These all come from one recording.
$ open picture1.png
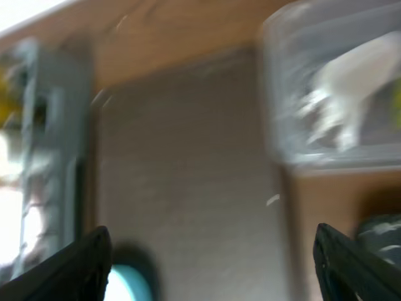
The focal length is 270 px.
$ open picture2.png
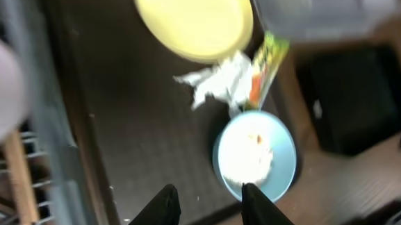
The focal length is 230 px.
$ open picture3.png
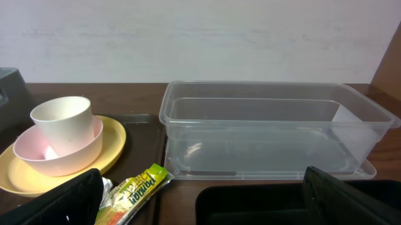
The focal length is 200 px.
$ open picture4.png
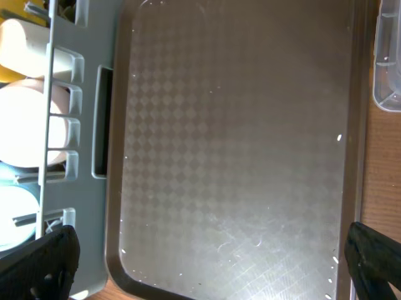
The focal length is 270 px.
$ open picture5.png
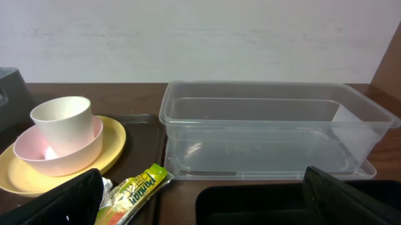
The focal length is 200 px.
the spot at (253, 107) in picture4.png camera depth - 299 mm
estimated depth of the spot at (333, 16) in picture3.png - 529 mm
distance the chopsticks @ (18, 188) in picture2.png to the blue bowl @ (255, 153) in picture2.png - 278 mm
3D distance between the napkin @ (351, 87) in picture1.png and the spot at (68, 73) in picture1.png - 401 mm
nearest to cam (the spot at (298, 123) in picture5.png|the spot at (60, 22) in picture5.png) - the spot at (298, 123) in picture5.png
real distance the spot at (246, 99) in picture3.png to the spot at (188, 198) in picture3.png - 196 mm
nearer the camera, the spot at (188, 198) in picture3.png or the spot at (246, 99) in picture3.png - the spot at (188, 198) in picture3.png
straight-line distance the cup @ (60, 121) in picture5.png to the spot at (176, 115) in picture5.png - 166 mm
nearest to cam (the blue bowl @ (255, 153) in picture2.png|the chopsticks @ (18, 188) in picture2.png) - the chopsticks
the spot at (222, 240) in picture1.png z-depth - 326 mm
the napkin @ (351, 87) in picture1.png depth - 265 mm
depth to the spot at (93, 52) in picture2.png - 288 mm
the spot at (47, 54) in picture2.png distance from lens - 225 mm
